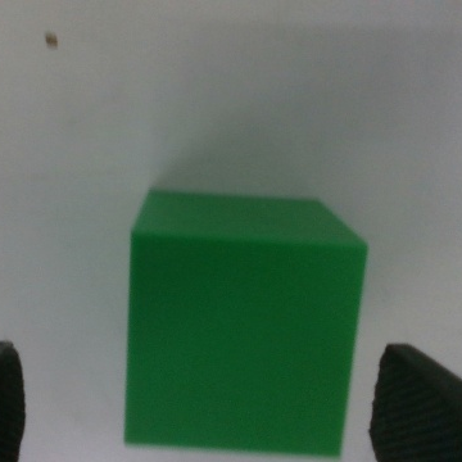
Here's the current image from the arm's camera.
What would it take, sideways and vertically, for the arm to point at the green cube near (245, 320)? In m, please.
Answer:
Right: 0.010 m, then up: 0.011 m.
